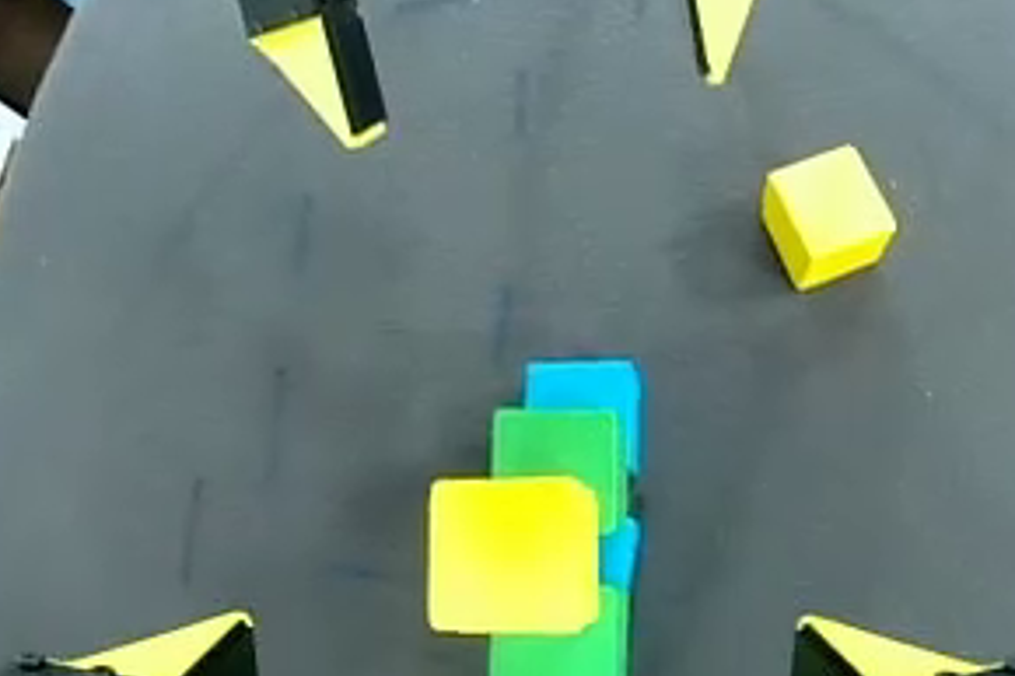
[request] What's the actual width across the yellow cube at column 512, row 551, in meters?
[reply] The physical width of the yellow cube at column 512, row 551 comes out to 0.033 meters.
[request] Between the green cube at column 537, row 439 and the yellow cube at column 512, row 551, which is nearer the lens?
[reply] Of the yellow cube at column 512, row 551 and the green cube at column 537, row 439, nearest the camera position is the yellow cube.
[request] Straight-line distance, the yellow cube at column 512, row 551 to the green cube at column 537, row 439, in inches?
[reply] The vector from the yellow cube at column 512, row 551 to the green cube at column 537, row 439 has a length of 1.6 inches.
